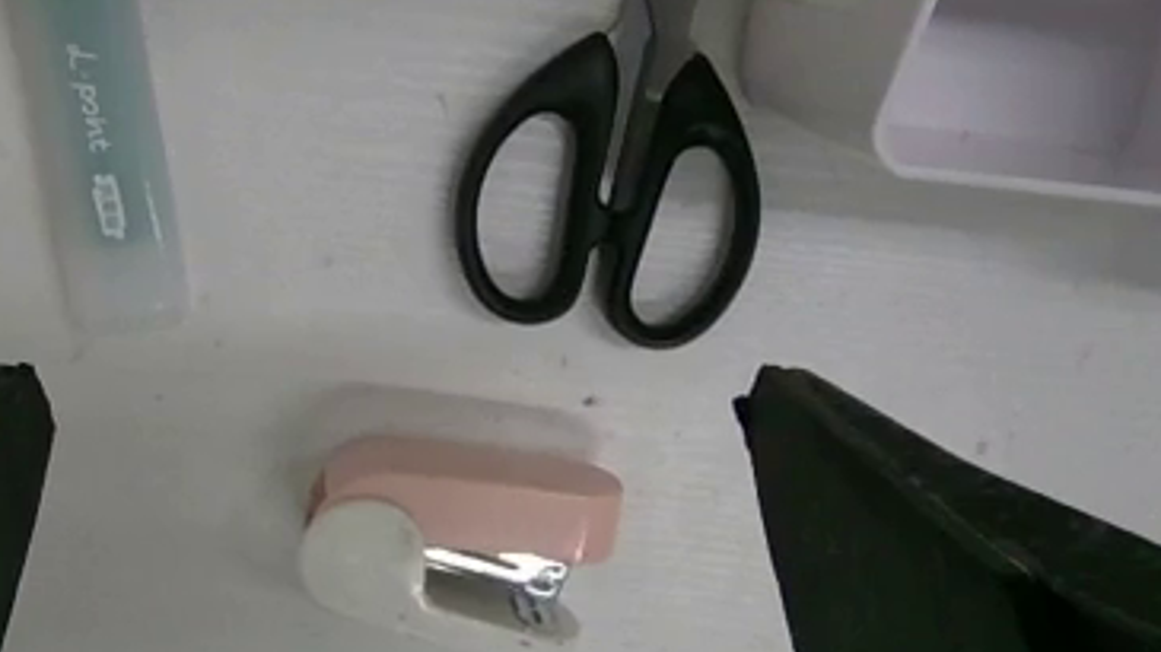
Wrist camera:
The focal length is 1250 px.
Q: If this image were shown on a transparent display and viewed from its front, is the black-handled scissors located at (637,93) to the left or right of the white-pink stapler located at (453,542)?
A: right
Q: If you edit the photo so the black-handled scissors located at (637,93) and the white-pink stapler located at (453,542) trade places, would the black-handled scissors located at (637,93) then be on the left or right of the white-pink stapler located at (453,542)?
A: left
